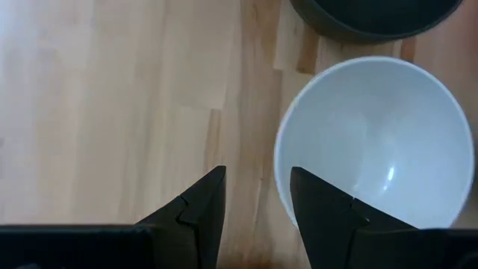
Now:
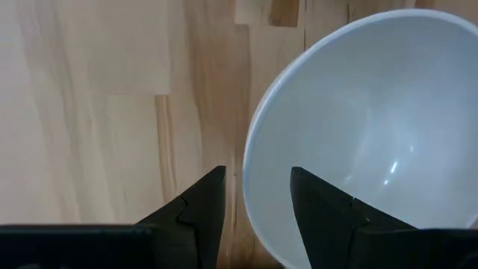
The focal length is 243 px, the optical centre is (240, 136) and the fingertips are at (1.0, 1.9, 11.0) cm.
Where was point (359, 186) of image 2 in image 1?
[362, 191]
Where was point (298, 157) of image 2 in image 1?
[314, 164]
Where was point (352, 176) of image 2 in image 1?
[358, 184]
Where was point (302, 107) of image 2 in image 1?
[317, 125]
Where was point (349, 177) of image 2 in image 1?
[356, 185]
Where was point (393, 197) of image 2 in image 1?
[391, 200]
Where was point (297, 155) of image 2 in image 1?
[313, 162]
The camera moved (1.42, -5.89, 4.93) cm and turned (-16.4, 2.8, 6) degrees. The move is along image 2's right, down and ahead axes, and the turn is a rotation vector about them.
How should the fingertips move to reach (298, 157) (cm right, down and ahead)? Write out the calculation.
In image 1: (314, 164)
Lens distortion: small
Corrected for the turn = (314, 164) rotated by (16.4, -2.8, -6) degrees = (301, 87)
Shift in y = 87 - 157 = -70 px
Pixels from centre = 87 - 136 = -49 px
Depth = (focal length · move down - pixels from centre · move ahead) / shift = (243 · (-5.89) - (-49) · 4.93) / (-70) = (-1431.27 - (-241.57)) / (-70) = -1189.7 / (-70) = 17.0 cm
Right of the camera = (x - centre x) · depth / focal length = (298 - 240) · 17.0 / 243 = 4.1 cm
Down from the camera = (y - centre y) · depth / focal length = (157 - 136) · 17.0 / 243 = 1.5 cm
Offset = (right, down, depth) - fingertips = (4.1, 1.5, 17.0) - (1.0, 1.9, 11.0) = (3.1, -0.4, 6.0) cm
If I closed now, would that point be between the fingertips? no
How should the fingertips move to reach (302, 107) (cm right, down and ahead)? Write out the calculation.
In image 1: (317, 125)
Lens distortion: small
Corrected for the turn = (317, 125) rotated by (16.4, -2.8, -6) degrees = (303, 45)
Shift in y = 45 - 107 = -62 px
Pixels from centre = 45 - 136 = -91 px
Depth = (focal length · move down - pixels from centre · move ahead) / shift = (243 · (-5.89) - (-91) · 4.93) / (-62) = (-1431.27 - (-448.63)) / (-62) = -982.64 / (-62) = 15.8 cm
Right of the camera = (x - centre x) · depth / focal length = (302 - 240) · 15.8 / 243 = 4.0 cm
Down from the camera = (y - centre y) · depth / focal length = (107 - 136) · 15.8 / 243 = -1.9 cm
Offset = (right, down, depth) - fingertips = (4.0, -1.9, 15.8) - (1.0, 1.9, 11.0) = (3.0, -3.8, 4.8) cm
If I closed now, would that point be between the fingertips? no
